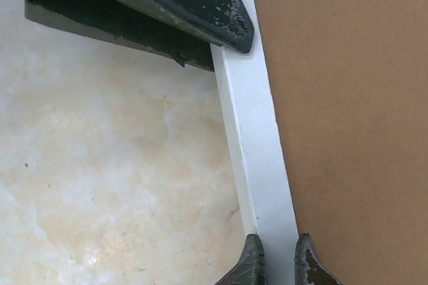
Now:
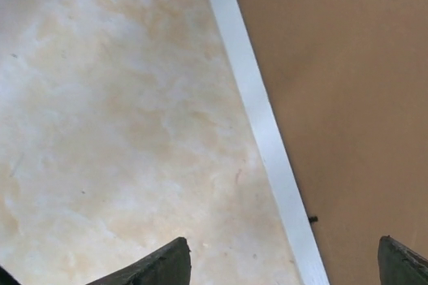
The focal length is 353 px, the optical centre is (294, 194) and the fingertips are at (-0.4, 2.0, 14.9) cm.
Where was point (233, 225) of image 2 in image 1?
[203, 272]
